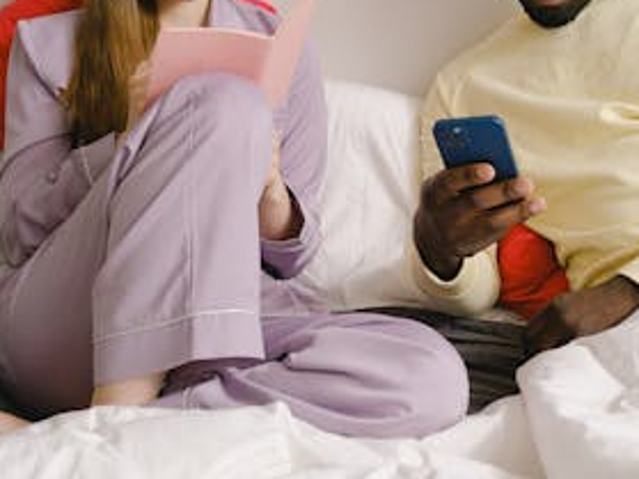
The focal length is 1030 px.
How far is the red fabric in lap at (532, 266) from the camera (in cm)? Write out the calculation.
Opposite edges: (525, 225), (525, 318)
Physical size ≈ 12.2 cm
Apparent size = 318 − 225 = 93 px
Depth = focal length × physical size ÷ apparent size = 1030 × 12.2 ÷ 93 = 135.1 cm
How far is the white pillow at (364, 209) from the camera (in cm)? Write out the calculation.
Opposite edges: (353, 82), (366, 307)
Physical size ≈ 30.8 cm
Apparent size = √((366 − 353)² + (307 − 82)²) = 225 px
Depth = focal length × physical size ÷ apparent size = 1030 × 30.8 ÷ 225 = 141.0 cm
